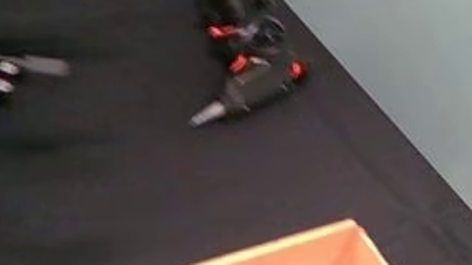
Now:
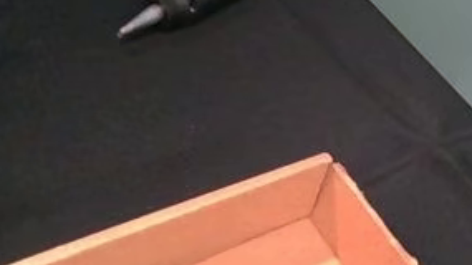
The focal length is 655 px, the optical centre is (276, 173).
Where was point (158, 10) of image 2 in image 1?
[221, 107]
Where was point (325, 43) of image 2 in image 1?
[345, 138]
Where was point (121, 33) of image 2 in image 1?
[194, 123]
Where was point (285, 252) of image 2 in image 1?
out of view
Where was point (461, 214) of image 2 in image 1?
out of view
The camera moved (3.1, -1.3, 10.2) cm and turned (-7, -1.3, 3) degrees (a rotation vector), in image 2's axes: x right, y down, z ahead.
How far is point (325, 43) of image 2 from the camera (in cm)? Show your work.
Match in image 1: (345, 138)
Lens distortion: small
With the camera's turn undone = (345, 138) rotated by (7, 1.3, -3) degrees = (357, 53)
Shift in x = 357 - 325 = 32 px
Pixels from centre = 357 - 276 = 81 px
Depth = (focal length * move right - pixels from centre * move ahead) / shift = (655 * 3.1 - 81 * 10.2) / 32 = (2030.5 - 826.2) / 32 = 1204.3 / 32 = 37.6 cm
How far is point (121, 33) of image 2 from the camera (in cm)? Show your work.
Match in image 1: (194, 123)
Lens distortion: small
With the camera's turn undone = (194, 123) rotated by (7, 1.3, -3) degrees = (203, 46)
Shift in x = 203 - 121 = 82 px
Pixels from centre = 203 - 276 = -73 px
Depth = (focal length * move right - pixels from centre * move ahead) / shift = (655 * 3.1 - (-73) * 10.2) / 82 = (2030.5 - (-744.6)) / 82 = 2775.1 / 82 = 33.8 cm
